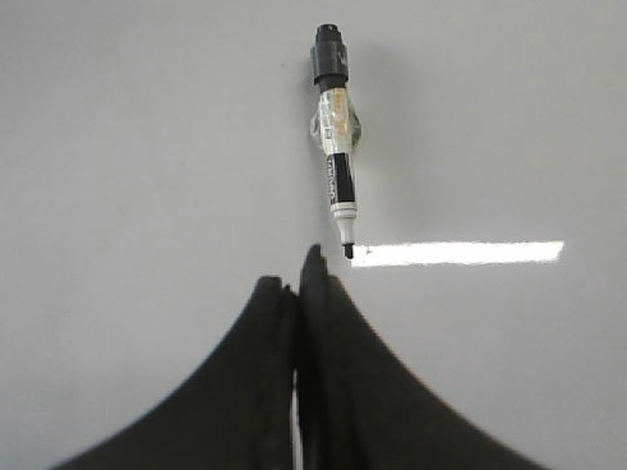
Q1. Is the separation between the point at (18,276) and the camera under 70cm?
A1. Yes

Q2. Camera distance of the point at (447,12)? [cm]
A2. Roughly 38.6cm

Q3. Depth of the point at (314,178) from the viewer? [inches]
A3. Roughly 14.8in

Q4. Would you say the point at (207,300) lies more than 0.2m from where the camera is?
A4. Yes

